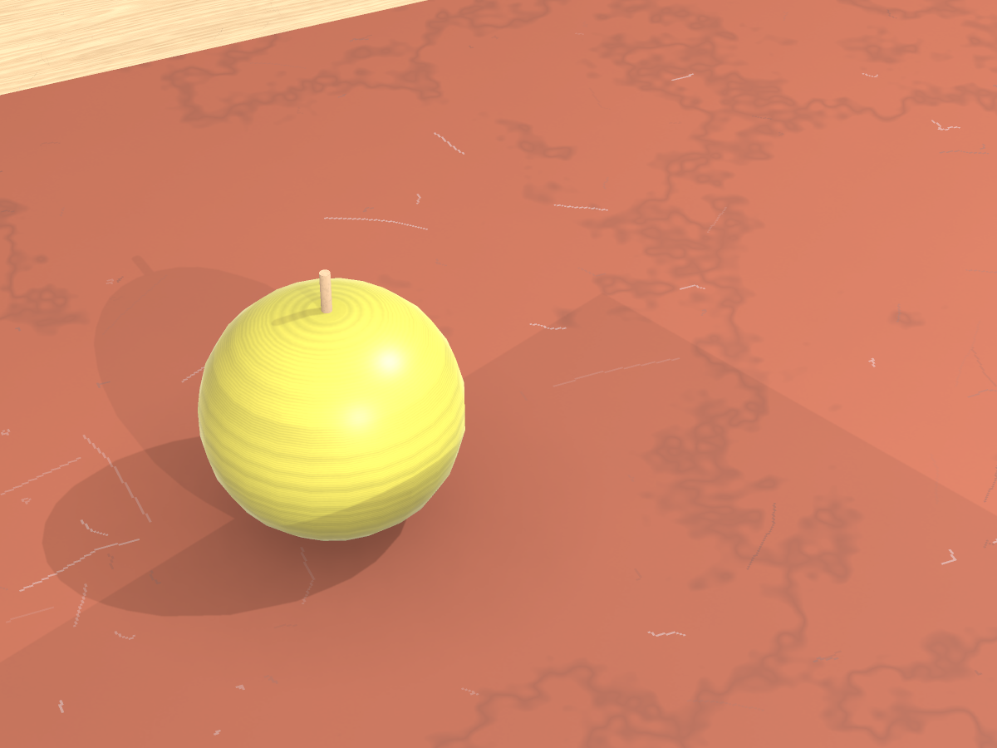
[request] From the point at (x=337, y=9), how far is the point at (x=378, y=116)?
A: 152.2 in B: 331.5 in C: 69.9 in
[reply] C: 69.9 in
[request] How much depth separates the point at (x=220, y=317) from the point at (x=337, y=9)?
A: 37.5 in B: 137.8 in C: 19.6 in D: 71.9 in
[reply] D: 71.9 in
[request] What's the z-distance of the point at (x=665, y=528) from the camera?
A: 52.4 in B: 25.8 in C: 12.7 in
[reply] B: 25.8 in
[request] Measure the point at (x=665, y=528) to the point at (x=902, y=232), straight line.
A: 9.5 in B: 5.4 in
[reply] B: 5.4 in
[request] Guess how far the point at (x=428, y=179) is from the lens.
A: 30.4 in B: 52.7 in
[reply] A: 30.4 in
[request] distance camera the point at (x=378, y=116)
A: 21.3 in B: 31.3 in
[reply] B: 31.3 in
[request] What is the distance between the camera and the point at (x=461, y=66)?
A: 32.2 in B: 70.2 in
[reply] A: 32.2 in
